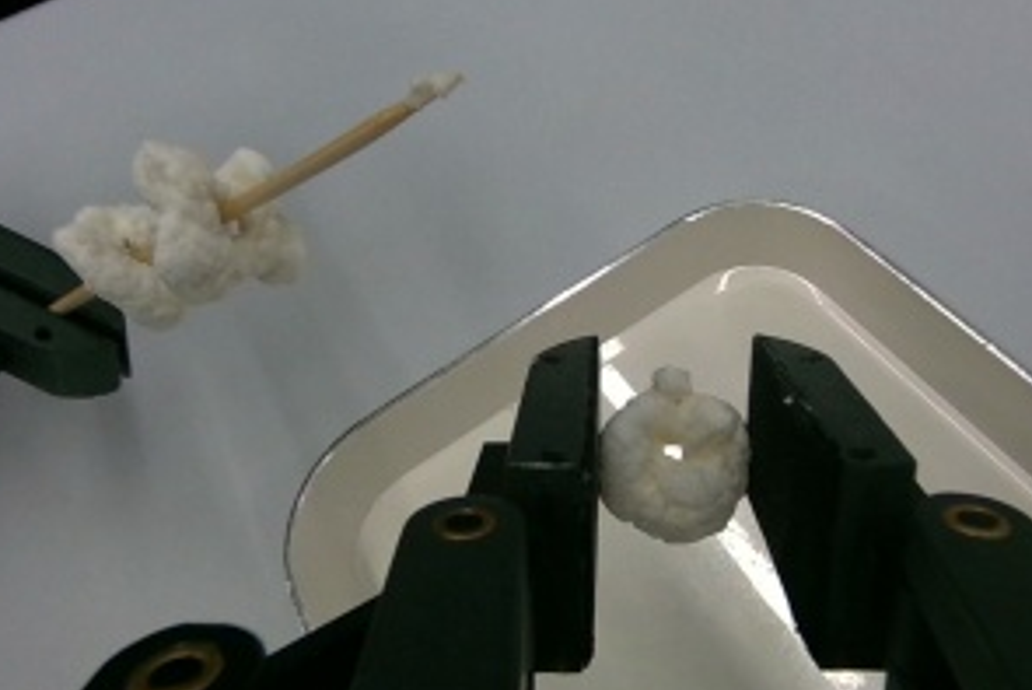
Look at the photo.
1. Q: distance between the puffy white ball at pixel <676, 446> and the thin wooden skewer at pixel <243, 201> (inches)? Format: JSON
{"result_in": 3.0}
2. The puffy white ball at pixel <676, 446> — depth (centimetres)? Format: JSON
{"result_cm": 8.6}
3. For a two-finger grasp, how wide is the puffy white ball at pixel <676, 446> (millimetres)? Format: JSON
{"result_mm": 17}
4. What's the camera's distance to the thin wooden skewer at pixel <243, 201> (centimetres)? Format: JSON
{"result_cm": 11.5}
